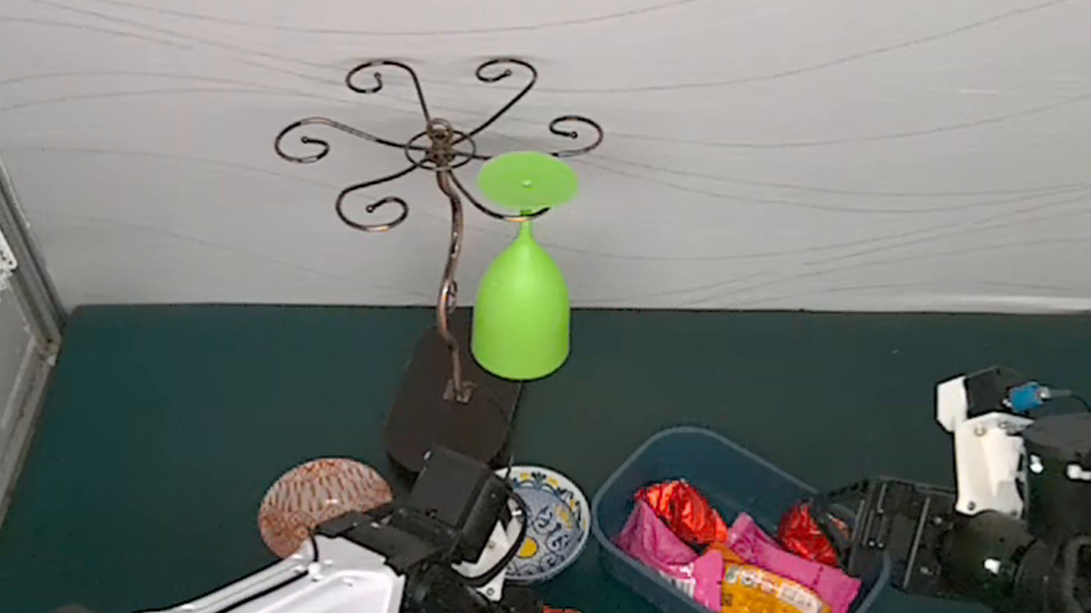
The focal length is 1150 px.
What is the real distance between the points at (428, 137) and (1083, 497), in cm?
56.3
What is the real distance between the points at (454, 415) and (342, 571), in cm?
50.5
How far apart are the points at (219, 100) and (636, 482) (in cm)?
52.1
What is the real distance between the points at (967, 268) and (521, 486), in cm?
54.5
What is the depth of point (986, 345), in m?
1.222
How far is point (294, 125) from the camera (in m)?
0.915
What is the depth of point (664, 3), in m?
0.990
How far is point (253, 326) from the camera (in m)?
1.252
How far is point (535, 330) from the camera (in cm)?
93.3
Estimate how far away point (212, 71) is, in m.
1.043
